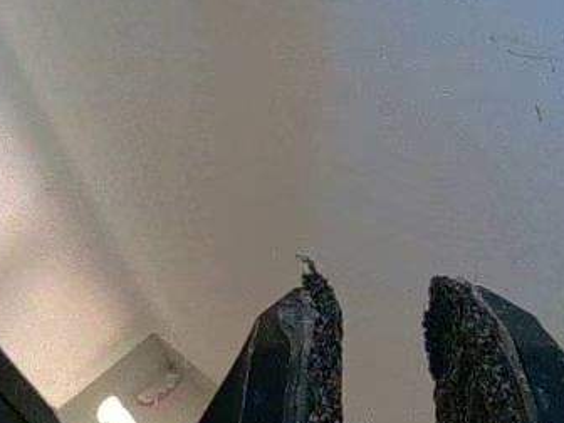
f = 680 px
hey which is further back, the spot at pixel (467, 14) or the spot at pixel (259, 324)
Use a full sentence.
For the spot at pixel (467, 14) versus the spot at pixel (259, 324), the deeper object is the spot at pixel (467, 14).
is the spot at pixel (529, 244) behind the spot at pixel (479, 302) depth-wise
yes
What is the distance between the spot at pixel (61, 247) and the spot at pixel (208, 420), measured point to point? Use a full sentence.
The Euclidean distance from the spot at pixel (61, 247) to the spot at pixel (208, 420) measures 851 mm.
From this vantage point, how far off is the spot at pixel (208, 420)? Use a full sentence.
Looking through the camera, the spot at pixel (208, 420) is about 82 mm away.
